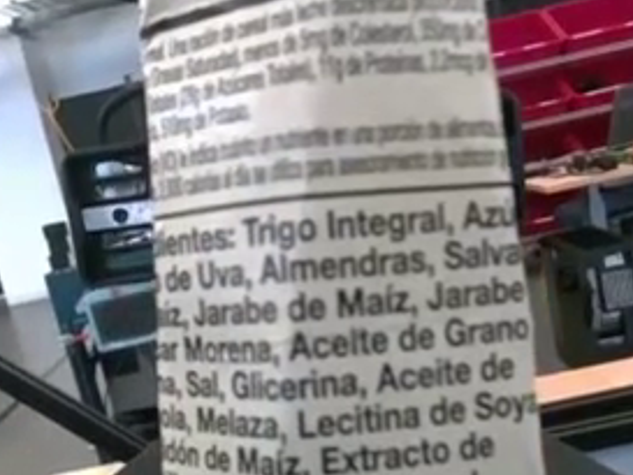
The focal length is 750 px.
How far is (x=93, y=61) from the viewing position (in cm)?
481.1

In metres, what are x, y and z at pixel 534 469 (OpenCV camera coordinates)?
(0.019, 0.020, 0.065)

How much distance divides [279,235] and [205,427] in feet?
0.060

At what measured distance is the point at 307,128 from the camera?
0.215 ft

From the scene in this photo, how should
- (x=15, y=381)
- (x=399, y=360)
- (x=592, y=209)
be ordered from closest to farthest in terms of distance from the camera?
(x=399, y=360), (x=15, y=381), (x=592, y=209)

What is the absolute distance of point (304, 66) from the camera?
66 millimetres

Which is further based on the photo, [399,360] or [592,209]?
[592,209]

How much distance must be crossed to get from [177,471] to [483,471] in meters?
0.027

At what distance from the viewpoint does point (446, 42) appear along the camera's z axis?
6.8 centimetres

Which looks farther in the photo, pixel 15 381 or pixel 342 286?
pixel 15 381

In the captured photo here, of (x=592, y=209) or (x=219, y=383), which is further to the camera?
(x=592, y=209)

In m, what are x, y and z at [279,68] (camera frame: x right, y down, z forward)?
(-0.003, -0.015, 0.067)

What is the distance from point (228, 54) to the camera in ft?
0.224

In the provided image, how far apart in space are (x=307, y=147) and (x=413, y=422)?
25mm

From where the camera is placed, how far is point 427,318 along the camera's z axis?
0.064 meters

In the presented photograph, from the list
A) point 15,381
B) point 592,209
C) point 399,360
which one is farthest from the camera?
point 592,209

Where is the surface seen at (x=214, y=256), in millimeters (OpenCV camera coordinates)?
(-9, 2, 66)

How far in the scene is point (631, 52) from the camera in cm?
402.4

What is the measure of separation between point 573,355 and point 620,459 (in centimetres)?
249.9

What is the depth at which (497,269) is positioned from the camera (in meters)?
0.067

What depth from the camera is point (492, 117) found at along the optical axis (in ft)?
0.226

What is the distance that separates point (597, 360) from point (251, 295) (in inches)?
115.38

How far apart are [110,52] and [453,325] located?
5088 mm
